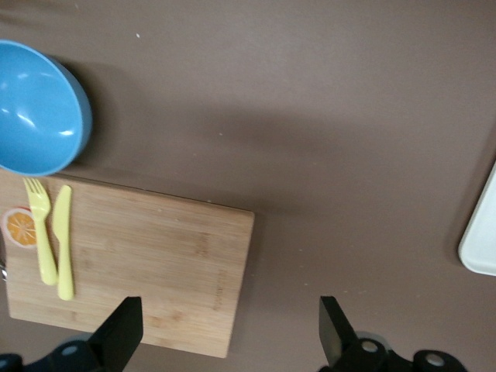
In the photo, the orange is found to the left of the gripper.
Looking down the gripper's axis, the fingertips are behind the orange by 9 inches.
